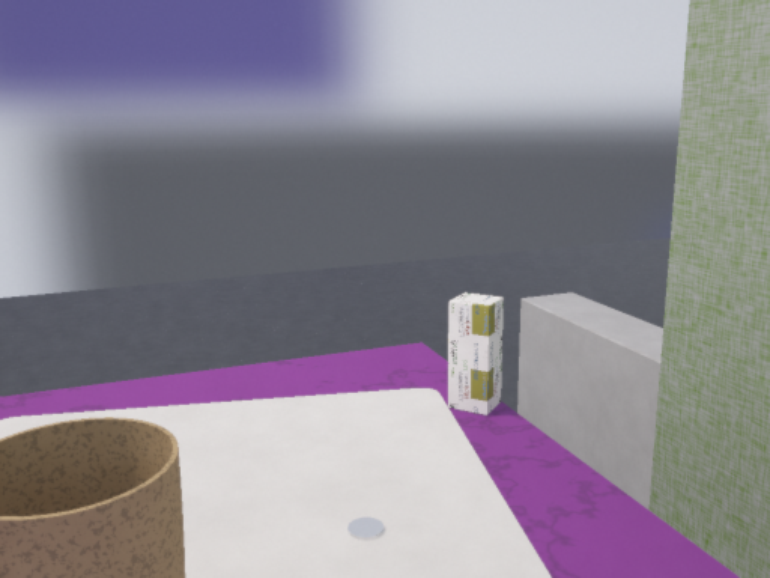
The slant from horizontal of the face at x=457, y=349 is 90 deg.
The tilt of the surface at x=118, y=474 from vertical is 2 deg.
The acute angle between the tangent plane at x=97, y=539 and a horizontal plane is 89 deg.
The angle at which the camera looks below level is 14 deg.
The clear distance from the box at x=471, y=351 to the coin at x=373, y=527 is 0.182 m.
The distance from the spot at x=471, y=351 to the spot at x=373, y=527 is 0.200 m.
